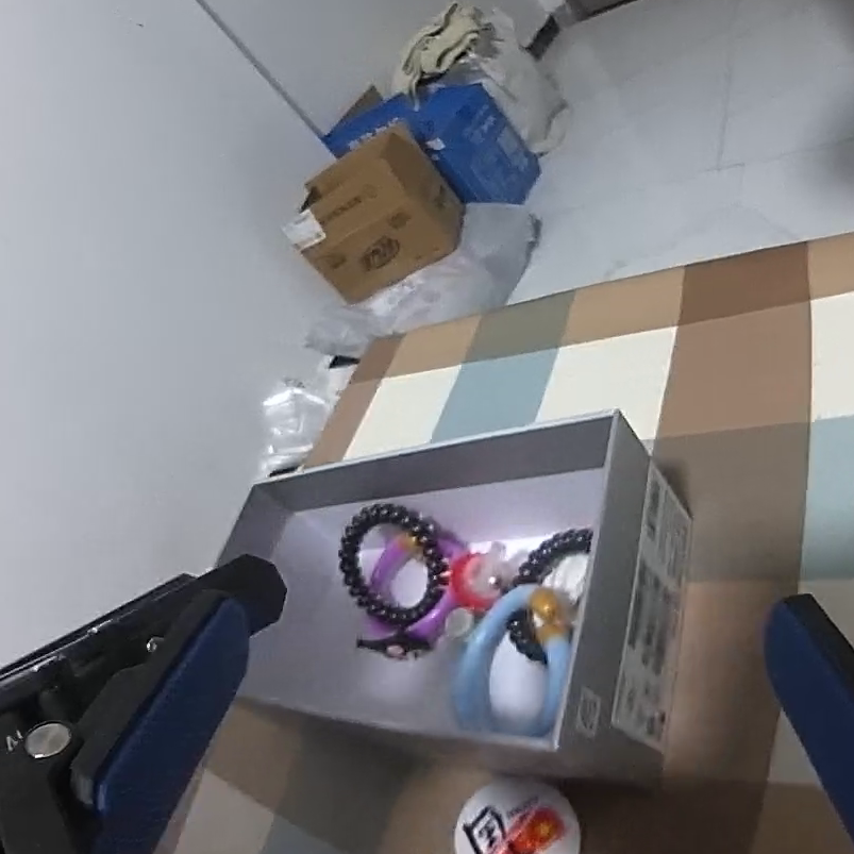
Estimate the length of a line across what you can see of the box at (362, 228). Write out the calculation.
Real size ≈ 28.8 cm
Edges: (313, 266), (437, 173)
Size in the image = √((437 - 313)² + (266 - 173)²) = 155 px
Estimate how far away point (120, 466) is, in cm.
92.3
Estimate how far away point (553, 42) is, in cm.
216.6
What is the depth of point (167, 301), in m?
1.009
